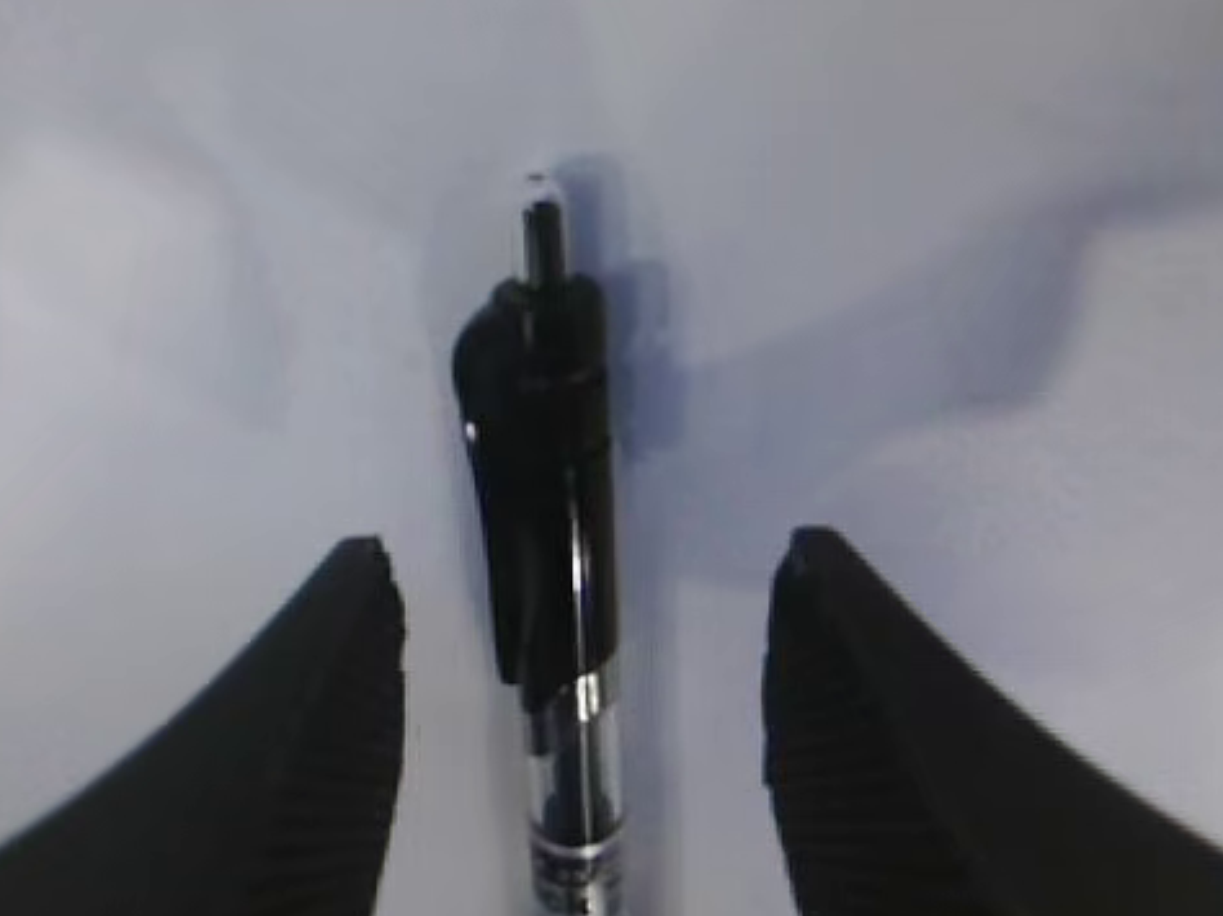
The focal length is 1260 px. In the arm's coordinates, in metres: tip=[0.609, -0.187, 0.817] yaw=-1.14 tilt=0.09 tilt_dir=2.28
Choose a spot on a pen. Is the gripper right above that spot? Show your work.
Pen: at (532, 385)
Spot straight below the gripper: (579, 501)
Gap right in the image ~ -0.004 m
Gap up in the image ~ 0.013 m
Image right, in the arm's axes = (cos(yaw), sin(yaw)) = (cos(-1.14), sin(-1.14)) = (0.418, -0.909)
Image up, in the arm's axes = (-sin(yaw), cos(yaw)) = (0.909, 0.418)
Move = gap right * image right + gap up * image up = -0.004 * (0.418, -0.909) + 0.013 * (0.909, 0.418) = (0.010, 0.009) m
Goal = tip + move = (0.609, -0.187) + (0.010, 0.009) = (0.619, -0.178) m
Distance to move = sqrt(0.010**2 + 0.009**2) = 0.013 m
Lined up (within 0.02 m)? 0.013 < 0.02, so yes
